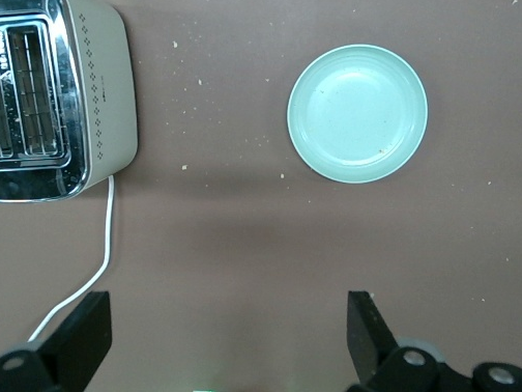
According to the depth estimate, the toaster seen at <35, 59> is 0.44 m from the camera.
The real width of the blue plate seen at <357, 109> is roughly 0.20 m.
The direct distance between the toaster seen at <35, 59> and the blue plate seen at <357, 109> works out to 0.42 m.
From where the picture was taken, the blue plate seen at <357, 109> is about 0.58 m away.
